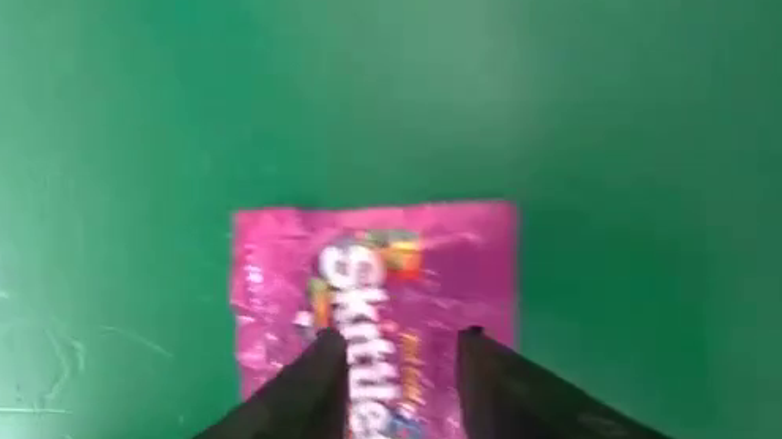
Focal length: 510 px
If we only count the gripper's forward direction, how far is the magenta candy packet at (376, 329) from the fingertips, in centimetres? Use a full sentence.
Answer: To be level with the magenta candy packet at (376, 329), the gripper must still advance 1.5 cm.
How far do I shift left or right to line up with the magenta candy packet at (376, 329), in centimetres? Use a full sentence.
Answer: To line the gripper up with the magenta candy packet at (376, 329), it needs to move 0.5 cm left.
